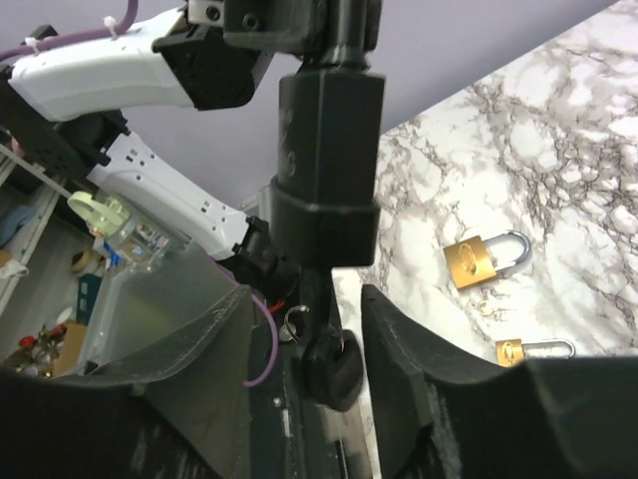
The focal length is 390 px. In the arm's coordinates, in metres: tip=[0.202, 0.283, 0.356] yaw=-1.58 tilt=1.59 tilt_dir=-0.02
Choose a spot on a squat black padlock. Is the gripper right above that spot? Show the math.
Squat black padlock: at (335, 374)
Where the gripper would land: (479, 466)
Offset right in the picture: about 0.004 m
Offset up in the picture: about -0.027 m (measured in the arm's xy plane; from this camera angle, the point appears above the landing spot)
Picture right, in the arm's axes = (cos(yaw), sin(yaw)) = (cos(-1.58), sin(-1.58)) = (-0.009, -1.000)
Picture up, in the arm's axes = (-sin(yaw), cos(yaw)) = (1.000, -0.009)
Move = offset right * picture right + offset up * picture up = 0.004 * (-0.009, -1.000) + (-0.027) * (1.000, -0.009) = (-0.027, -0.004) m
Target = tip + move = (0.202, 0.283) + (-0.027, -0.004) = (0.175, 0.279) m
Distance to move = sqrt((-0.027)^2 + (-0.004)^2) = 0.027 m
Lined up (within 0.02 m)? 0.027 >= 0.02, so no
